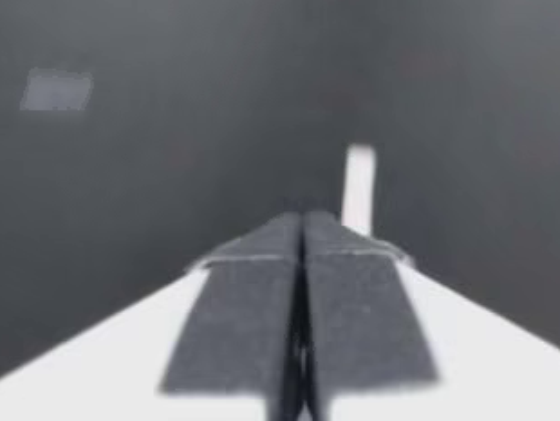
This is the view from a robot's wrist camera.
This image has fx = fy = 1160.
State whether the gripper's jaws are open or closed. The gripper's jaws are closed, or very nearly so.
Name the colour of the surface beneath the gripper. The surface is dark grey.
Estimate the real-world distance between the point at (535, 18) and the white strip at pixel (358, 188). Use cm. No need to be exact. 11 centimetres
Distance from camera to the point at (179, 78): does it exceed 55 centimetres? no
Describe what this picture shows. A blurry wrist-camera view shows a gripper with dark pads on white fingers over a plain dark grey surface, with a narrow white strip near the fingertips and a faint greyish patch at the upper left.
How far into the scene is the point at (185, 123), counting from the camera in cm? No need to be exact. 40 centimetres
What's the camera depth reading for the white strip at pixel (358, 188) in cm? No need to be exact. 39 centimetres
